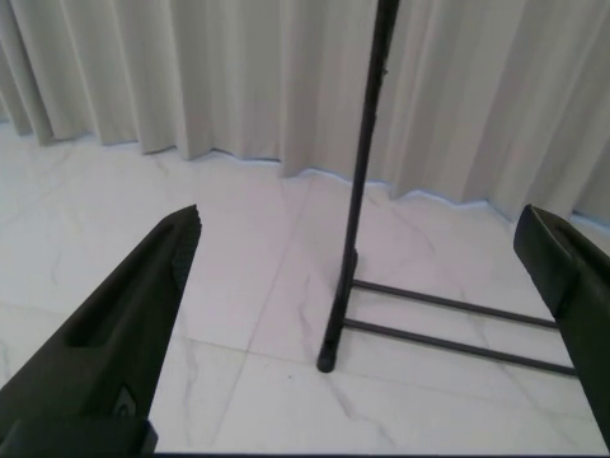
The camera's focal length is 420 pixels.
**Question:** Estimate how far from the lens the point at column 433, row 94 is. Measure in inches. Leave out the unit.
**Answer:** 50.6

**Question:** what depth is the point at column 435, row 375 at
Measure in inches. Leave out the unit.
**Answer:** 36.0

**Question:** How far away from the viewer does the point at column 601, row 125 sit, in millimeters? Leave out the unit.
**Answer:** 1207

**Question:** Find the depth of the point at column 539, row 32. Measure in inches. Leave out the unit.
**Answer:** 44.7

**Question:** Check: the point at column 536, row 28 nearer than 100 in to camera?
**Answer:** yes

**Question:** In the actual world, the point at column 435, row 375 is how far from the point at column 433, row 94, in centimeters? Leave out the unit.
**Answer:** 85.0

